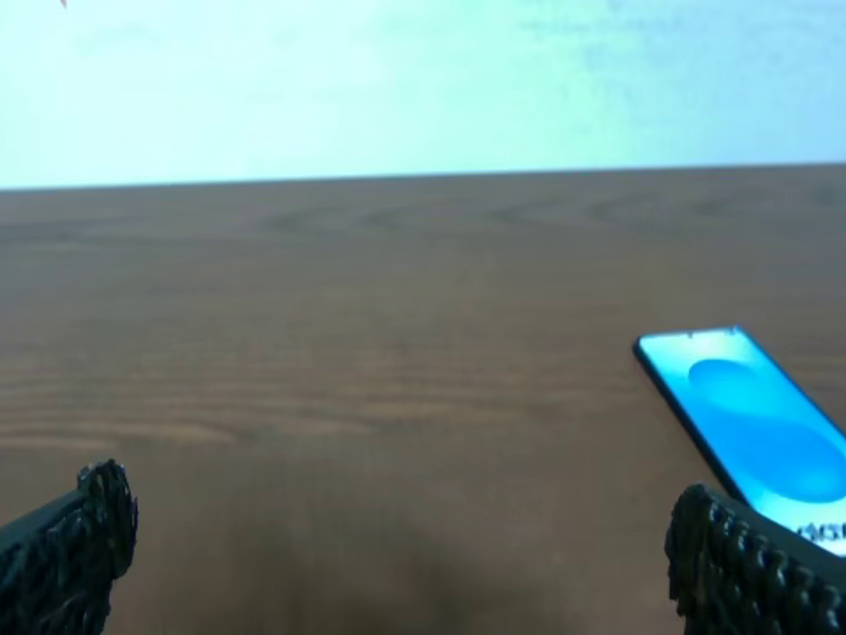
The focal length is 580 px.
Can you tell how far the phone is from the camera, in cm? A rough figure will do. 28
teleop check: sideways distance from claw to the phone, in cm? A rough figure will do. right 20
